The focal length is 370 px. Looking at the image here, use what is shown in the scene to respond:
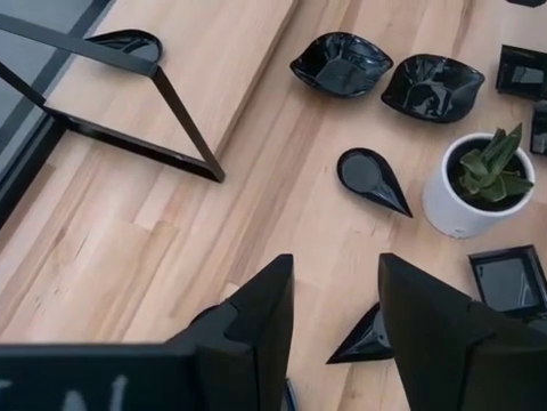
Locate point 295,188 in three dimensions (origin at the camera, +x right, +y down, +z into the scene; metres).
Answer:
(0.024, -0.017, 0.384)

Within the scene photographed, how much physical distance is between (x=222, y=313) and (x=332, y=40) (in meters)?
0.399

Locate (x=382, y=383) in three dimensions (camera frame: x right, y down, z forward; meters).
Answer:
(0.095, 0.155, 0.313)

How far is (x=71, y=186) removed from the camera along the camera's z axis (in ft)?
1.377

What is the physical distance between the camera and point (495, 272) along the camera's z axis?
1.063 feet

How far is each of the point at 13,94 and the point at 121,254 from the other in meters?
1.556

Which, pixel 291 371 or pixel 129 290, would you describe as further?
pixel 129 290

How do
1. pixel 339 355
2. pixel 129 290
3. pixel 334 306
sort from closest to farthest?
pixel 339 355 → pixel 334 306 → pixel 129 290

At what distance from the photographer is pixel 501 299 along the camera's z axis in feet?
1.039

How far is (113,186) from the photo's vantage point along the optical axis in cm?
41.3

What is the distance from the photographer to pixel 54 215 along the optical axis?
0.410 meters

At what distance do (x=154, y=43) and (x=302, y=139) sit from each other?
187 mm

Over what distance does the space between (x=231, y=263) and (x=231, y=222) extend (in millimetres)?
42

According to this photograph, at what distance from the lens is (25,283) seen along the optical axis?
0.389 meters

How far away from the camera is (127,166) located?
1.375 feet

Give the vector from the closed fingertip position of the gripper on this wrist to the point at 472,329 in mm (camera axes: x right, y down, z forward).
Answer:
(14, 1, -48)

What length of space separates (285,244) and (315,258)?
0.032 meters

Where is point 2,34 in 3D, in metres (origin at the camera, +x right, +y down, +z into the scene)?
(-1.158, -0.733, 1.686)

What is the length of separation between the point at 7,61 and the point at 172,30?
1623 millimetres

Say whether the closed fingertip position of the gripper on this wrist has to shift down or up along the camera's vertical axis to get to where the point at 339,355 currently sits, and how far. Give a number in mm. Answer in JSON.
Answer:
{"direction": "down", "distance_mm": 107}

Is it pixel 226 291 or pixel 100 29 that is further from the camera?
pixel 100 29

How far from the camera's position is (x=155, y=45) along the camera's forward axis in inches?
15.86

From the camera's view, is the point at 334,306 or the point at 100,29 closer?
the point at 334,306

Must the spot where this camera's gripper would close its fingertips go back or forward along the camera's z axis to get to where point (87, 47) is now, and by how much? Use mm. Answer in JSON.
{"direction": "forward", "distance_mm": 133}

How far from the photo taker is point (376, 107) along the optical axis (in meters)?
0.403

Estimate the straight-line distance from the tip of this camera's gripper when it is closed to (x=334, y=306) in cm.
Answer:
24.6

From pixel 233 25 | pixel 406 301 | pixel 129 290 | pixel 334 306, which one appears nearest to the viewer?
pixel 406 301
